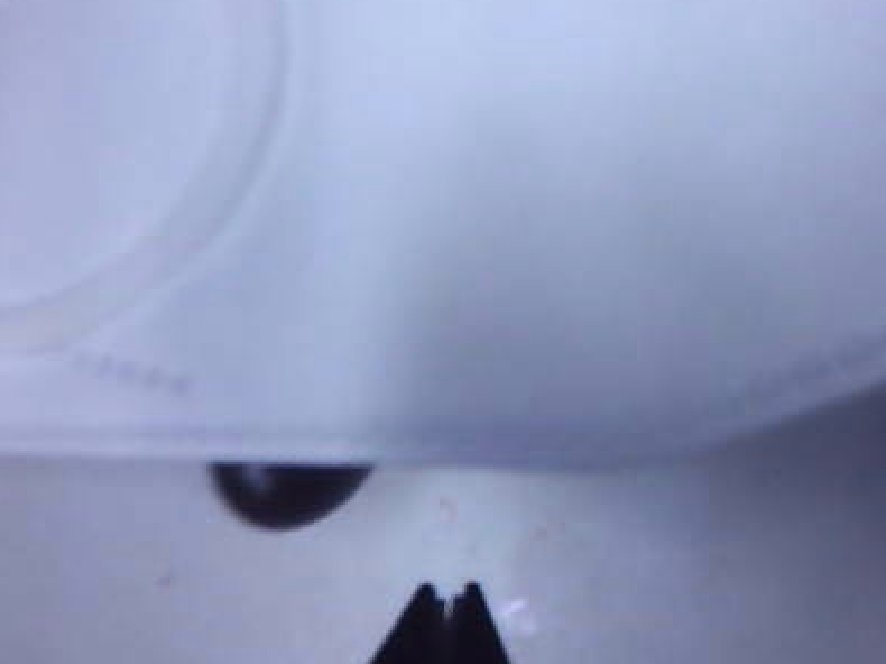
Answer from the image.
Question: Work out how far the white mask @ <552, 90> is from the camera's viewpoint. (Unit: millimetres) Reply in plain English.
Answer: The picture puts the white mask @ <552, 90> at a depth of 117 mm.

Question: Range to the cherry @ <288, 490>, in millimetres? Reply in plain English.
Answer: Looking through the camera, the cherry @ <288, 490> is about 110 mm away.

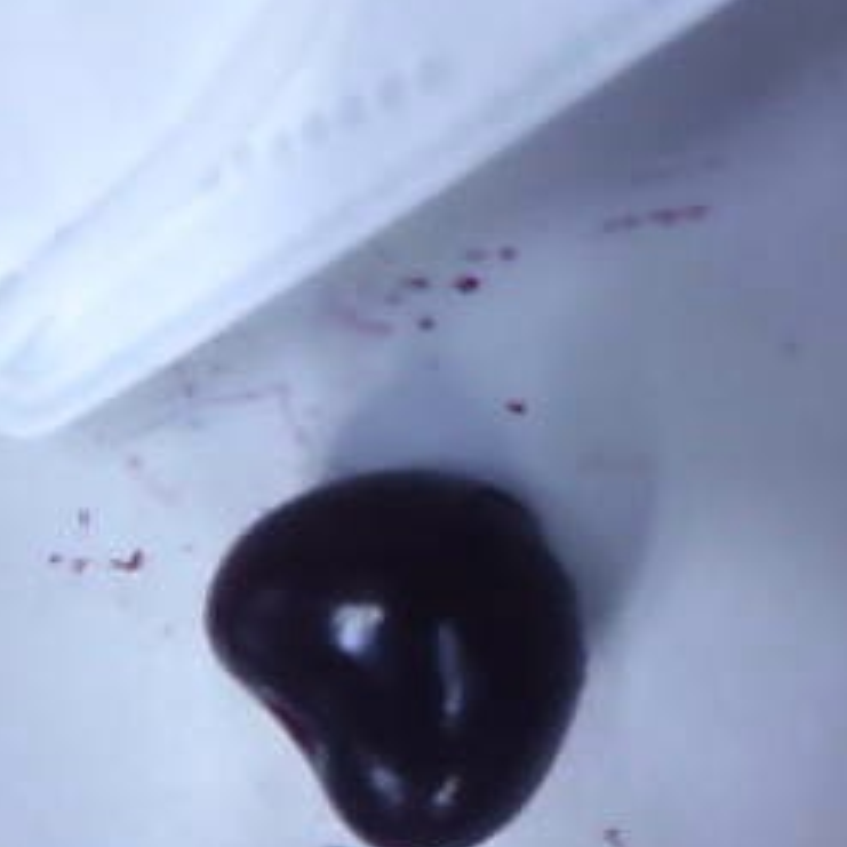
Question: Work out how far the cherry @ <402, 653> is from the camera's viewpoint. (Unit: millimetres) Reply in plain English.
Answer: The picture puts the cherry @ <402, 653> at a depth of 118 mm.

